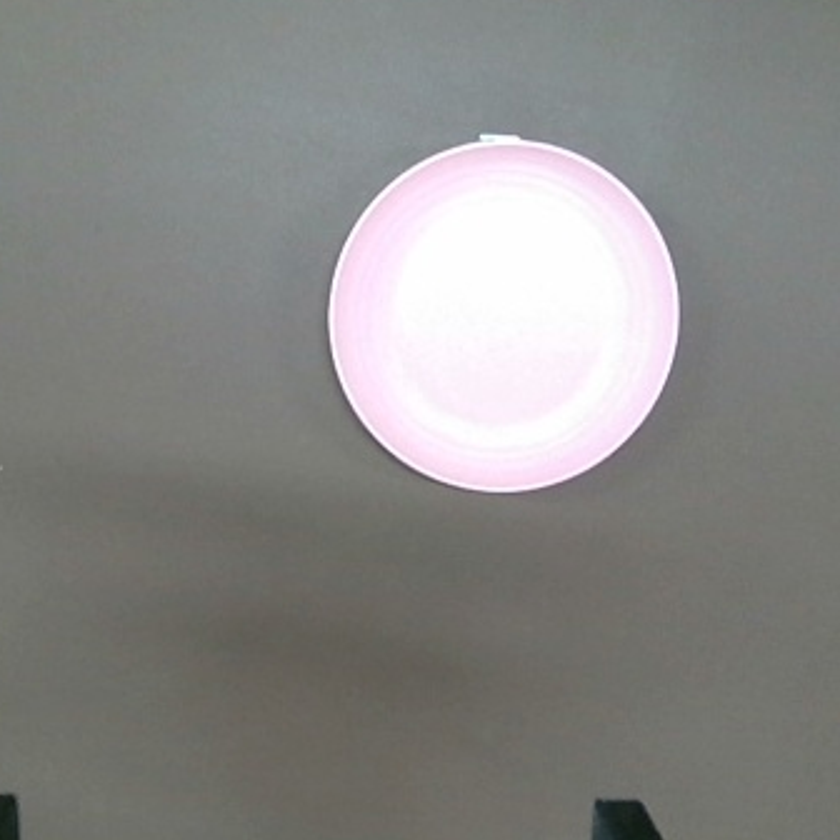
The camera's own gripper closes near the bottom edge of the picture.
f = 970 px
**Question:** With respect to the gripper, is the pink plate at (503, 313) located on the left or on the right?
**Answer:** Right.

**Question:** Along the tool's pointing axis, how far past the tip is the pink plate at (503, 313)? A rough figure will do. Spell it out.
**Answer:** Four hundred twelve millimetres.

